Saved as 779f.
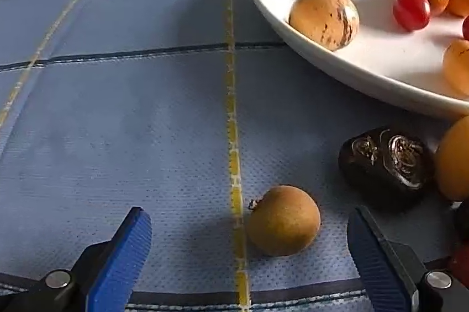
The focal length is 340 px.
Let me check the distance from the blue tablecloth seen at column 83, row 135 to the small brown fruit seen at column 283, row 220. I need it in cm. Approx. 12.5 cm
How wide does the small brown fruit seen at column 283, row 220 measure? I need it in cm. Approx. 3.0 cm
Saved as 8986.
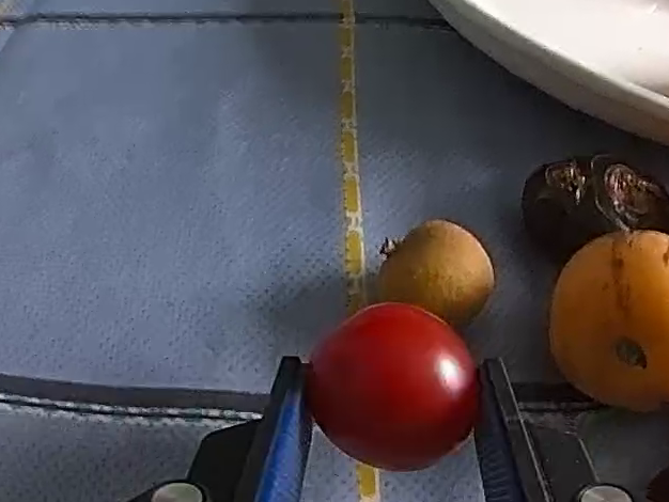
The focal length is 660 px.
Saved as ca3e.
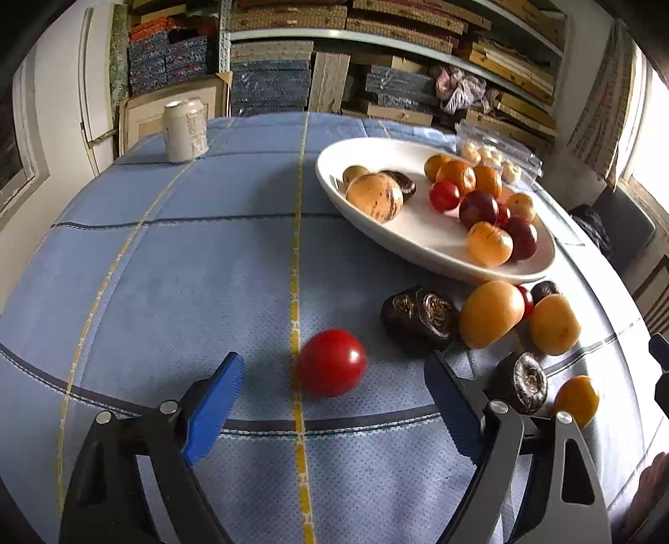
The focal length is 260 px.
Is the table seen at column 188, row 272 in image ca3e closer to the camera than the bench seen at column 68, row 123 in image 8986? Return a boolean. True
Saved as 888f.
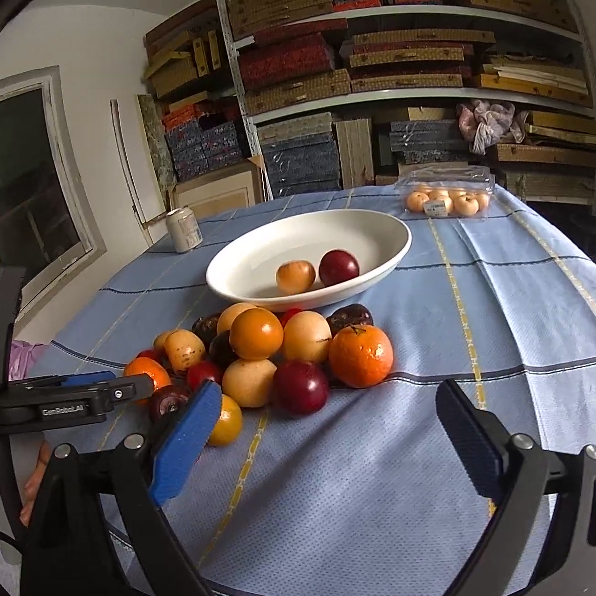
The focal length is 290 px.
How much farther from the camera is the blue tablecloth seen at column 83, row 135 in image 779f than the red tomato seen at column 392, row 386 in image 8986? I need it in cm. 7.1 cm
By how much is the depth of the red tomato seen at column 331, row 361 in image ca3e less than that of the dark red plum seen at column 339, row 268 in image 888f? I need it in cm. 16.6 cm
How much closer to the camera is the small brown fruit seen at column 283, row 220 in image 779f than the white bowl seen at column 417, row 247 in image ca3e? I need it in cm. 2.1 cm
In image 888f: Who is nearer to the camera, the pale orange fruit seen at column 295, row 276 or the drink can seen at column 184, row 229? The pale orange fruit
